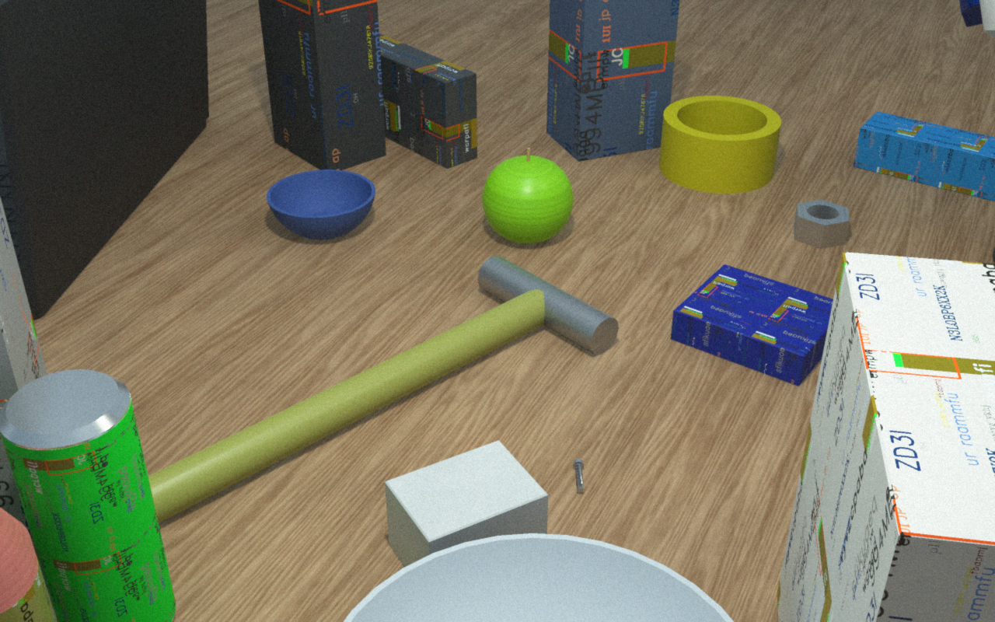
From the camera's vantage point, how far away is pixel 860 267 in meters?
0.435

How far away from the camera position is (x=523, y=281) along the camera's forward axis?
2.487 ft

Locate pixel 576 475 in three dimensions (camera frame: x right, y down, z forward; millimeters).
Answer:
(44, 92, 621)

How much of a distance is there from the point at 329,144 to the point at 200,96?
15.4 cm

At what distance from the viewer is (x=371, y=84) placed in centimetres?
94.9

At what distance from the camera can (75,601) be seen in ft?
1.612

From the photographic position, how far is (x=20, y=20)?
66.6 cm

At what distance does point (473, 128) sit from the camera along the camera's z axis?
97.0cm

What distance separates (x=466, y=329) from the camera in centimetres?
70.8

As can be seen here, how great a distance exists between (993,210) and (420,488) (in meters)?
0.591

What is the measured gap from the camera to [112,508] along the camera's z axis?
18.54 inches

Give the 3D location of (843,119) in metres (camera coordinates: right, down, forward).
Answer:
(0.333, -0.184, 1.064)

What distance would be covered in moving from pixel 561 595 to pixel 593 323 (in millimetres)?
236

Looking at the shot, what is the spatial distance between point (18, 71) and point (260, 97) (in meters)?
0.445

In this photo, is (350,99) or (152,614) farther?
(350,99)

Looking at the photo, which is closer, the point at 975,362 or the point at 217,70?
the point at 975,362
